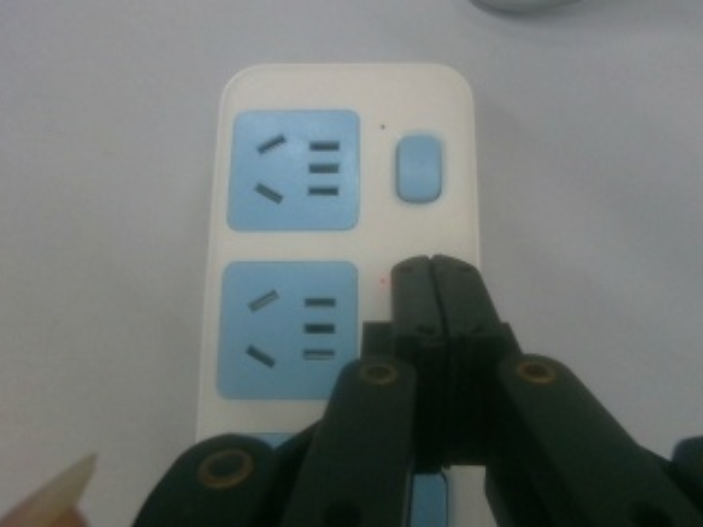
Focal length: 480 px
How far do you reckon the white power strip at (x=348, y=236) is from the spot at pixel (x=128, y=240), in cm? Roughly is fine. That's roughly 8 cm.
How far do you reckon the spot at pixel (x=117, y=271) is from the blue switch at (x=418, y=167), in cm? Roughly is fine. That's roughly 10 cm.
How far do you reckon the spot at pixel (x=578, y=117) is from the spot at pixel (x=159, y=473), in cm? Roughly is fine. That's roughly 18 cm.
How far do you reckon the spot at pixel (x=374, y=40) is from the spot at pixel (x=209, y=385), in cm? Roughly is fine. That's roughly 13 cm.
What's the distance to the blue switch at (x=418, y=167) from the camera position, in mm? Depth: 125 mm.
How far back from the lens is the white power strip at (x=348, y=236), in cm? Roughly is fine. Estimated at 12 cm.
